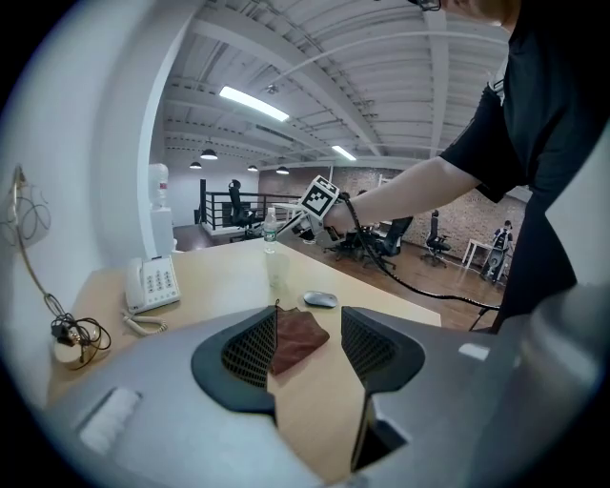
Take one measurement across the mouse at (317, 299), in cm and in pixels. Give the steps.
Physical span ≈ 10.9 cm
Edges: (303, 297), (338, 302)
Span in the image = sqrt((338 - 303)^2 + (302 - 297)^2) = 35 px
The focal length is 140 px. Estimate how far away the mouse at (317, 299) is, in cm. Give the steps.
Depth = focal length * physical span / span in the image = 140 * 10.9 / 35 = 43.6 cm
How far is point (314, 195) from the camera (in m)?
0.301
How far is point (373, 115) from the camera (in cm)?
230.8
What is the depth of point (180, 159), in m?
3.580
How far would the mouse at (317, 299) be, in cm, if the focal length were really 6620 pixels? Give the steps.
Depth = focal length * physical span / span in the image = 6620 * 10.9 / 35 = 2061.7 cm
